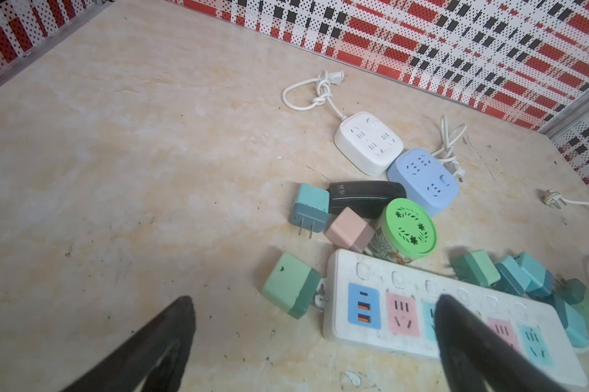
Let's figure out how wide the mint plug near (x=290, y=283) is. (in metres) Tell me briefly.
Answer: Probably around 0.045 m.
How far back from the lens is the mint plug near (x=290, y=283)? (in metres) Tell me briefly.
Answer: The camera is 0.231 m from the mint plug near (x=290, y=283).
